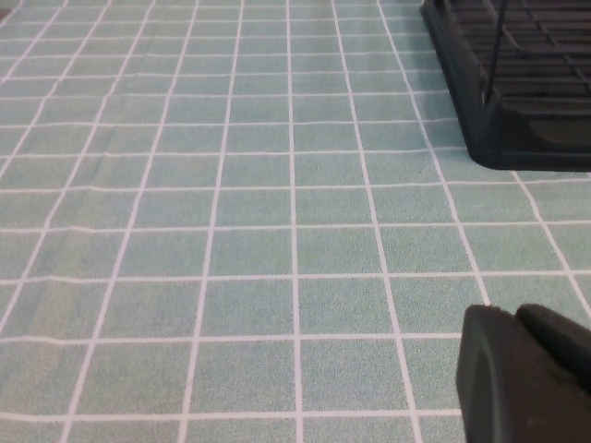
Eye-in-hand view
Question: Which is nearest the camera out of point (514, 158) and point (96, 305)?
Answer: Point (96, 305), it seems.

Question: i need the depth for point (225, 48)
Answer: Estimated at 0.541 meters.

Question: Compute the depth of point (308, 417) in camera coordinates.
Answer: Maybe 0.247 meters.

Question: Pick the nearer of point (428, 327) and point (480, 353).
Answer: The nearer one is point (480, 353).

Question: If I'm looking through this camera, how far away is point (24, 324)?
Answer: Looks like 0.295 meters.

